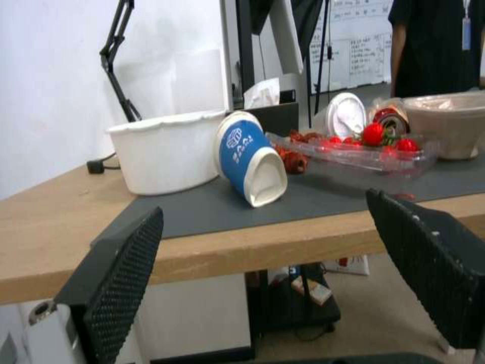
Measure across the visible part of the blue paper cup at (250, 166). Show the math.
Actual span: about 12.3 cm
Edges: (223, 121), (271, 201)
Span in pixels = sqrt((271 - 223)^2 + (201 - 121)^2) = 93 px
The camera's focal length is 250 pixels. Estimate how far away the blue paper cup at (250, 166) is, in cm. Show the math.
Depth = focal length * actual span / span in pixels = 250 * 12.3 / 93 = 33.1 cm
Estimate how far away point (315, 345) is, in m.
1.080
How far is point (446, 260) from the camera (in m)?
0.072
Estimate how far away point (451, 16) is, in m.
1.234
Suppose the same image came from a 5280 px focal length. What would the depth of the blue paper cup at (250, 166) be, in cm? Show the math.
Depth = focal length * actual span / span in pixels = 5280 * 12.3 / 93 = 698.3 cm
